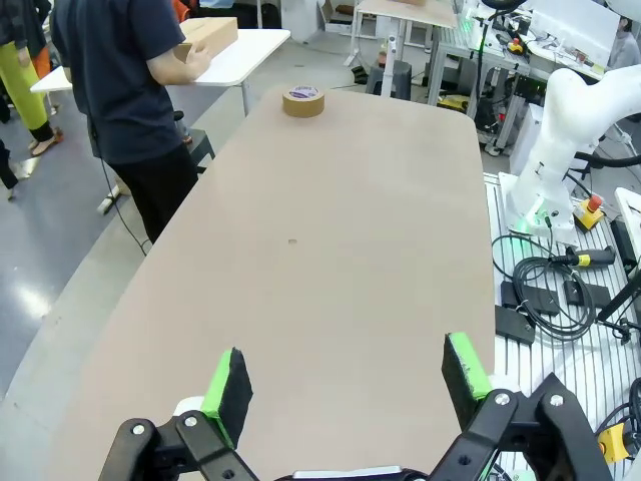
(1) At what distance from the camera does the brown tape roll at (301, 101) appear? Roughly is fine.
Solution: Close to 86 cm.
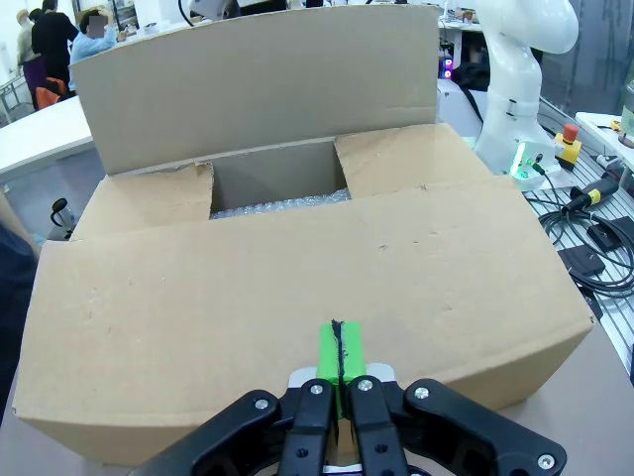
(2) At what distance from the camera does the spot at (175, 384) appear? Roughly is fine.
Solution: Close to 16 cm.
